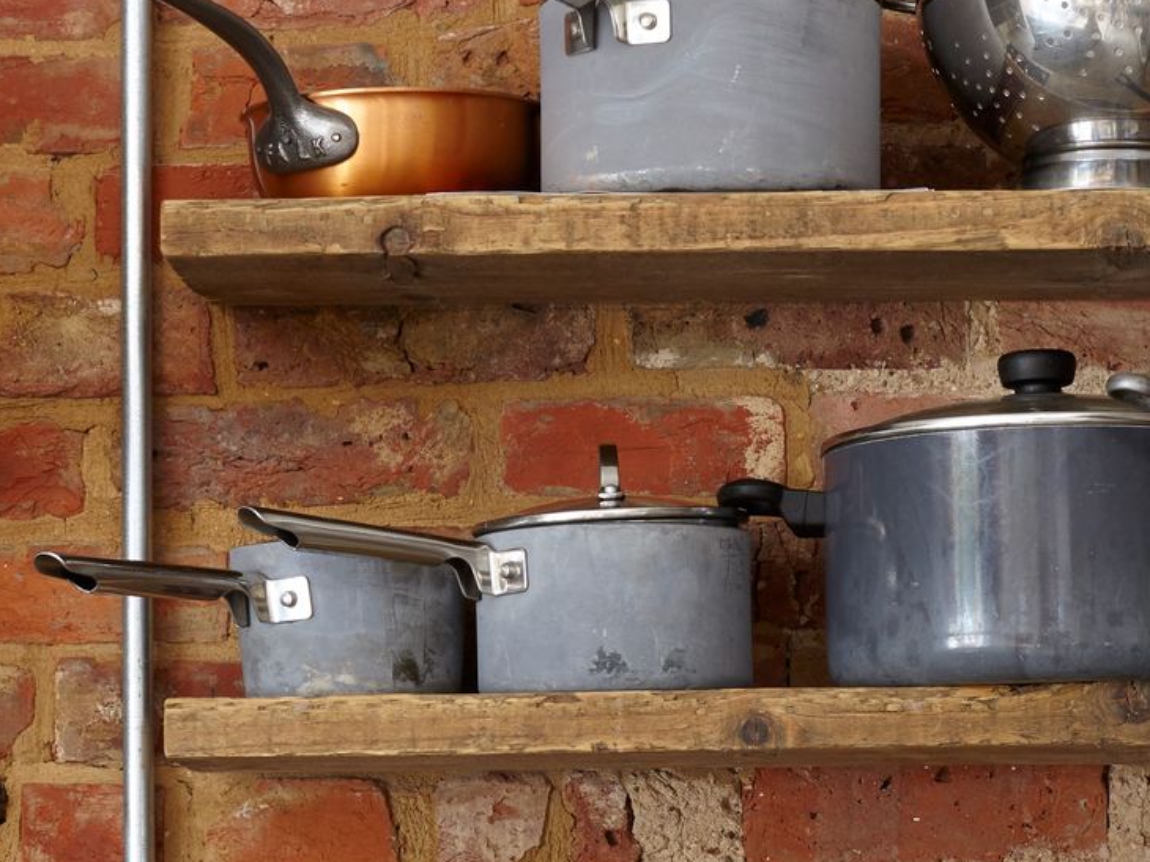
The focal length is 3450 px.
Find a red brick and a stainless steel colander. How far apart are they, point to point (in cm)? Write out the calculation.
Red brick: at (922, 815), depth: about 208.2 cm
Stainless steel colander: at (1112, 40), depth: about 190.5 cm
Difference across the image: about 46.4 cm
Depth difference = 208.2 - 190.5 = 17.7 cm
Straight-line distance = sqrt(difference across the image^2 + depth difference^2) = sqrt(46.4^2 + 17.7^2) = 49.7 cm
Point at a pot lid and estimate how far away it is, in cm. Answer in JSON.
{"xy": [1016, 405], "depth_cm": 188.5}
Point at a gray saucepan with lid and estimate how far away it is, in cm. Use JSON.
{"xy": [1068, 539], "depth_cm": 185.0}
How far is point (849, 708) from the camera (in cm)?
186.0
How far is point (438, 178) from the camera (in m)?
1.948
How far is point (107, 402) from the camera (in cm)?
209.9
